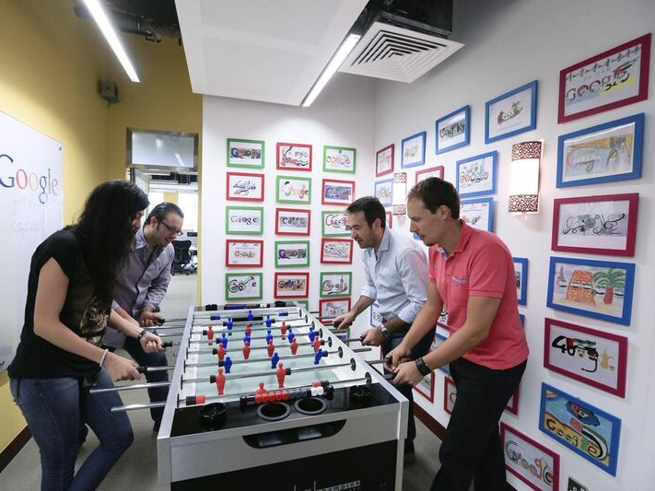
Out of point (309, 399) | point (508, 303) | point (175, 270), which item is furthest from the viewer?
point (175, 270)

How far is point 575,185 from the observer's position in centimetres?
171

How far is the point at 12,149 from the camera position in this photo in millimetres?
2158

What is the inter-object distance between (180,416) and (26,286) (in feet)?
6.78

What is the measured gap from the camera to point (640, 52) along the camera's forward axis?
4.80ft

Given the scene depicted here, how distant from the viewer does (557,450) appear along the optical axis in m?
1.83

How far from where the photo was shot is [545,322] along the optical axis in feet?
6.10

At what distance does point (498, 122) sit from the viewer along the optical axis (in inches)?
86.1

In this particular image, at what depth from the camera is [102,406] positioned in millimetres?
1547

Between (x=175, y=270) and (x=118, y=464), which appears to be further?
(x=175, y=270)

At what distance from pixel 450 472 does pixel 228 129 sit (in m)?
3.34

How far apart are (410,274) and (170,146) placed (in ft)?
11.7

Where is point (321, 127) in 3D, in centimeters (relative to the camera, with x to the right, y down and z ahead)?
(-7, -131, 374)

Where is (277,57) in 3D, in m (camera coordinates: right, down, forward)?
(-0.37, -1.41, 2.51)

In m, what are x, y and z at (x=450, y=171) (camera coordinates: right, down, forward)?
(0.96, -0.57, 2.64)

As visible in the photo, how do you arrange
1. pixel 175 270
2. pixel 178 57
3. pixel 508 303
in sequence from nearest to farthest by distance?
1. pixel 508 303
2. pixel 178 57
3. pixel 175 270

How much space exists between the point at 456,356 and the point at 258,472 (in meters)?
0.97

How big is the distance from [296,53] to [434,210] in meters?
1.63

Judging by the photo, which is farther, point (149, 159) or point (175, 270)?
point (175, 270)

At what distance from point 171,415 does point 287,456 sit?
41 cm

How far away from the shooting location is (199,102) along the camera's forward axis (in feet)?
13.8

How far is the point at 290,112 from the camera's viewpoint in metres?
3.62
